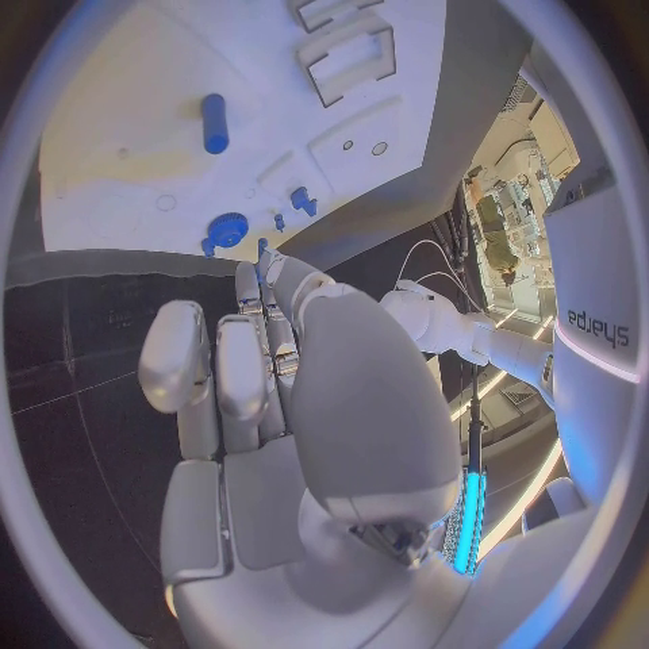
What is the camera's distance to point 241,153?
0.14 meters

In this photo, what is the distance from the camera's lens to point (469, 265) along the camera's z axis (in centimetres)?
116.0

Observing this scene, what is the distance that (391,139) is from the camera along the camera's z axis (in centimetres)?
18.3

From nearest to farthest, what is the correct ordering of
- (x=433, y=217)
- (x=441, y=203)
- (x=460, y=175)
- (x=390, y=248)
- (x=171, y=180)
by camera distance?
(x=171, y=180) < (x=460, y=175) < (x=441, y=203) < (x=433, y=217) < (x=390, y=248)

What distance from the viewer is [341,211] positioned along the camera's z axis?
345 millimetres

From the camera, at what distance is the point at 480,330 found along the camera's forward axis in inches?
14.70

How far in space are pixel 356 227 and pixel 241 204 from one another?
1.087 feet

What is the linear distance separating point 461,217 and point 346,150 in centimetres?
65.9

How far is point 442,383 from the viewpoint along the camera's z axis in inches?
43.23

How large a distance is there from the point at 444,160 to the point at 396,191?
0.11 metres

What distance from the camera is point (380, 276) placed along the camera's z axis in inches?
28.39

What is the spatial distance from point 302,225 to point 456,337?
39.7 cm

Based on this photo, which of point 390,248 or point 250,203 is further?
point 390,248

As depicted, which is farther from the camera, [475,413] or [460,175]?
[475,413]

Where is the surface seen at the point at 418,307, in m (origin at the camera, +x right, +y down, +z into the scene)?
(0.183, -0.023, 0.305)

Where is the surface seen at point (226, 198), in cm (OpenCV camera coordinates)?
(-11.4, -12.5, 19.1)

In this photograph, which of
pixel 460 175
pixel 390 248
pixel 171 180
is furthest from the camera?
pixel 390 248

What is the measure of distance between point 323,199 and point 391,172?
12.3cm

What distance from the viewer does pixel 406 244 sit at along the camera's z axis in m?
0.67

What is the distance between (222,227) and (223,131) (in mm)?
160

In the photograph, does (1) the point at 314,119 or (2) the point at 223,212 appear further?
(2) the point at 223,212

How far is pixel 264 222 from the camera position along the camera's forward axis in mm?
278

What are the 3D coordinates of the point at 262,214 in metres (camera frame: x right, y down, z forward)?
(-0.085, -0.135, 0.256)
